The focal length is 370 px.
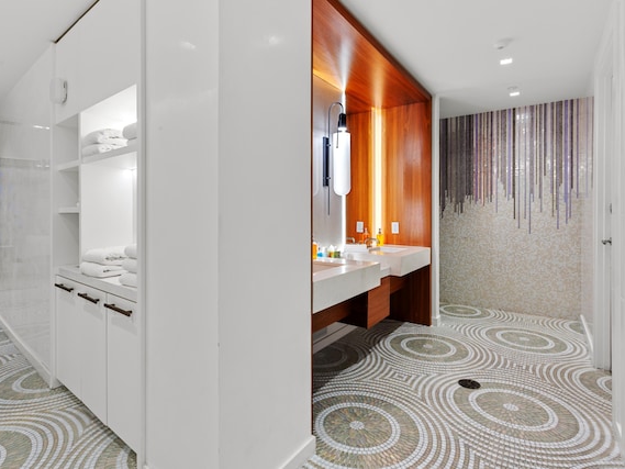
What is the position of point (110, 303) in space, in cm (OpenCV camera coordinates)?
(-97, 33, 177)

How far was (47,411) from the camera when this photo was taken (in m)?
2.13

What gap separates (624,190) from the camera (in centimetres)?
160

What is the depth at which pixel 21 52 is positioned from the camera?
8.00ft

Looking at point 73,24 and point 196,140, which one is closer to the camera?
point 196,140

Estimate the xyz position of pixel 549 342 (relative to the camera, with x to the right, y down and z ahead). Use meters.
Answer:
(2.07, 0.94, 3.20)

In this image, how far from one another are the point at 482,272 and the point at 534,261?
53cm

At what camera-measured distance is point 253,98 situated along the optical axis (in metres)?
1.35

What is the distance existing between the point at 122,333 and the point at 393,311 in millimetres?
2826

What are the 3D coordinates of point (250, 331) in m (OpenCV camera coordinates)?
(-0.23, 0.36, 1.36)

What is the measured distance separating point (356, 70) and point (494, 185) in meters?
2.32

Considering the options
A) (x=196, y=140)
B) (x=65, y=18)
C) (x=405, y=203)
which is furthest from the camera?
(x=405, y=203)

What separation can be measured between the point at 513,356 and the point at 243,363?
245 cm

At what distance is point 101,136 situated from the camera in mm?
2084

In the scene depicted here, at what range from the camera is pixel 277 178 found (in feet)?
4.83

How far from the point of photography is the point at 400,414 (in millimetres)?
2060

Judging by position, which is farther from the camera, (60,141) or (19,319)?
(19,319)

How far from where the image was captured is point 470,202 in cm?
428

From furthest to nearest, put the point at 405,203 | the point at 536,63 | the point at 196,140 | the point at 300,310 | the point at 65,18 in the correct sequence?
the point at 405,203 > the point at 536,63 > the point at 65,18 > the point at 300,310 > the point at 196,140

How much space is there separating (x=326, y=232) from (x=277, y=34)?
200 centimetres

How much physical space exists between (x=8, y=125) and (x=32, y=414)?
251 centimetres

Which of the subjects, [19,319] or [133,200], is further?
[19,319]

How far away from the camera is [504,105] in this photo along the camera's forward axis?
3.89 m
